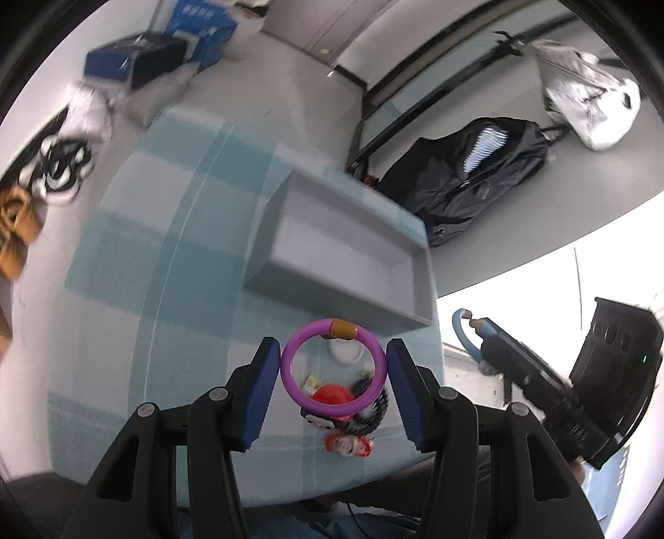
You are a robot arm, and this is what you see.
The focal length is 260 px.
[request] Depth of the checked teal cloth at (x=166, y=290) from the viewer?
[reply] Approximately 16.5 centimeters.
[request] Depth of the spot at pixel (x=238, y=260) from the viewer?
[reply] Approximately 21.2 centimeters.
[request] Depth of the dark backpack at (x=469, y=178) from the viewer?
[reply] Approximately 45.3 centimeters.
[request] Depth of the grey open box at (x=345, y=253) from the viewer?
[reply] Approximately 28.8 centimeters.
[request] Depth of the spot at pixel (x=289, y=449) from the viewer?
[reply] Approximately 18.1 centimeters.
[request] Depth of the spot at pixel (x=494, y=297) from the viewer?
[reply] Approximately 54.0 centimeters.
